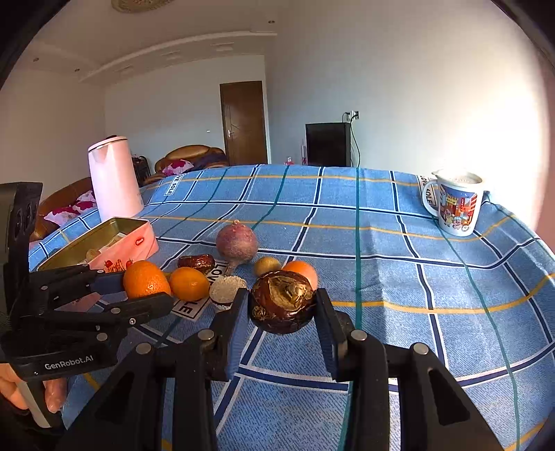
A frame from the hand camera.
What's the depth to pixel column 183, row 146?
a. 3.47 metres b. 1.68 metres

a.

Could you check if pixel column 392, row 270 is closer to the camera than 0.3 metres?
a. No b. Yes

b.

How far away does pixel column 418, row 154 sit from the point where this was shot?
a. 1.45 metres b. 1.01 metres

b.

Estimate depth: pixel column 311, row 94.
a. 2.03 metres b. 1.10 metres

a.

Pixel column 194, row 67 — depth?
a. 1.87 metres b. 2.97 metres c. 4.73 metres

b.

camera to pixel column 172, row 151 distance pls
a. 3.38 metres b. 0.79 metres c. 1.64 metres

a.

